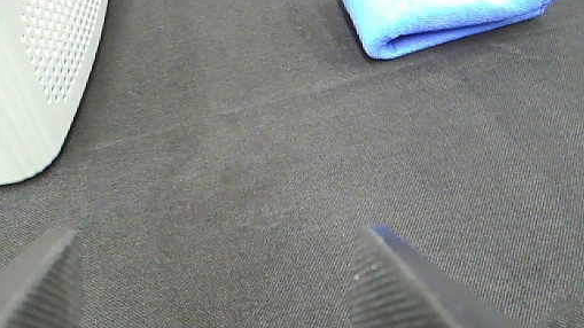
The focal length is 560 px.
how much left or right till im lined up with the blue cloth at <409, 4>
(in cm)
right: 16.4 centimeters
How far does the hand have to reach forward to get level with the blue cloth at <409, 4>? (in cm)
36.5 centimeters
